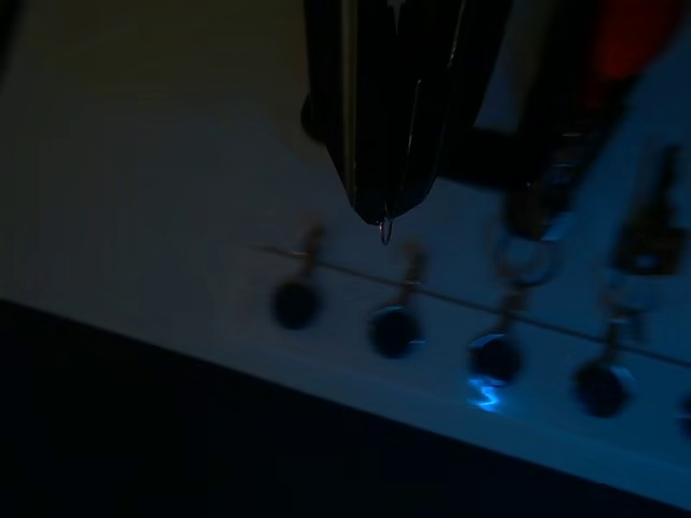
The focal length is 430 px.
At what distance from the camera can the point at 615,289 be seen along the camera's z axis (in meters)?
0.157

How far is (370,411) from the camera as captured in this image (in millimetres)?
173

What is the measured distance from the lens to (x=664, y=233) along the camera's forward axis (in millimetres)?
151

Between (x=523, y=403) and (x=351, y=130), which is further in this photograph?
(x=523, y=403)

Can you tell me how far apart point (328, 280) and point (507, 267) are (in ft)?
0.228

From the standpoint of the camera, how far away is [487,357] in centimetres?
16.5

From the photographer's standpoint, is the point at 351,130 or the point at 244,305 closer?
the point at 351,130

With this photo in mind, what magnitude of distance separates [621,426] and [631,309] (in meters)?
0.045

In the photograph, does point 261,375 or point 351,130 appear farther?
point 261,375

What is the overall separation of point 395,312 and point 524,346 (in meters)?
0.051

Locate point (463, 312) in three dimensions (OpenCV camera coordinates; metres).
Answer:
(0.046, 0.018, 0.166)

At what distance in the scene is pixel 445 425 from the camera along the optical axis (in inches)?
6.65

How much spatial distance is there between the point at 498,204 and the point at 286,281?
0.287 feet

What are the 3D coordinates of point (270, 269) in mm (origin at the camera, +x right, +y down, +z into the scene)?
(-31, 1, 175)

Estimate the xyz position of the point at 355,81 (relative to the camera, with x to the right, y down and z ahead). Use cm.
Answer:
(0.2, -3.1, 7.1)

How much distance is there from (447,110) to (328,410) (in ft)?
0.443

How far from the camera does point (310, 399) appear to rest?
176 mm

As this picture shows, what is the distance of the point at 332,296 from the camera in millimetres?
172

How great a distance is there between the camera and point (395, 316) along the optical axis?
16.9cm

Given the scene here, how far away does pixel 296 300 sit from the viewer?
17.4cm
